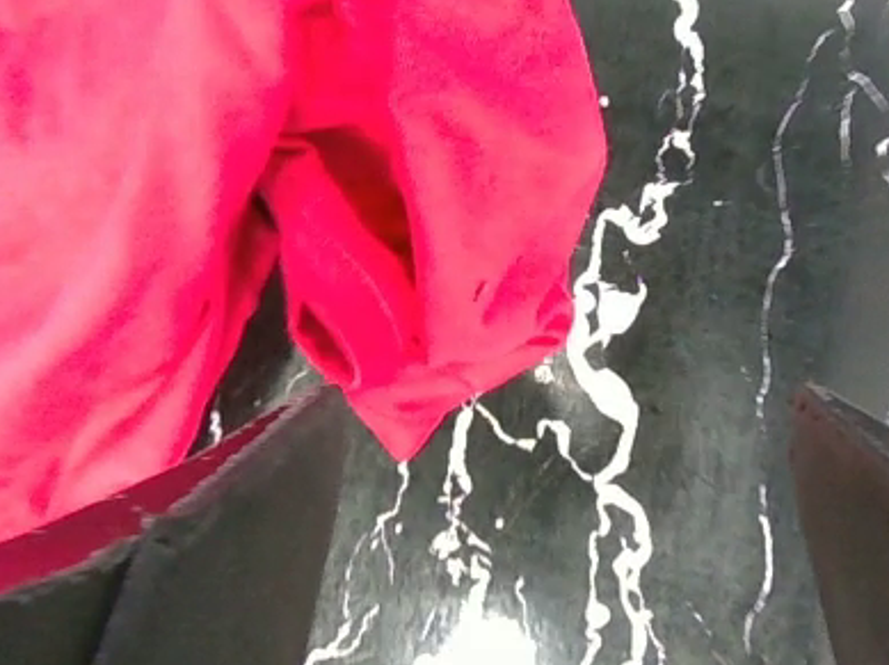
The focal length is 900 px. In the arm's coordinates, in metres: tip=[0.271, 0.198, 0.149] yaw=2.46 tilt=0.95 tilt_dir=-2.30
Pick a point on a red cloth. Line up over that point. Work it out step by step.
Red cloth: pixel (330, 30)
Where the gripper would land: (536, 388)
Offset right in the picture ~ -0.049 m
Offset up in the picture ~ 0.085 m
Picture right, in the arm's axes = (cos(yaw), sin(yaw)) = (cos(2.46), sin(2.46)) = (-0.777, 0.630)
Picture up, in the arm's axes = (-sin(yaw), cos(yaw)) = (-0.630, -0.777)
Move = offset right * picture right + offset up * picture up = -0.049 * (-0.777, 0.630) + 0.085 * (-0.630, -0.777) = (-0.015, -0.097) m
Goal = tip + move = (0.271, 0.198) + (-0.015, -0.097) = (0.256, 0.101) m
Distance to move = sqrt((-0.015)**2 + (-0.097)**2) = 0.098 m
Already lined up (within 0.02 m)? 0.098 >= 0.02, so no
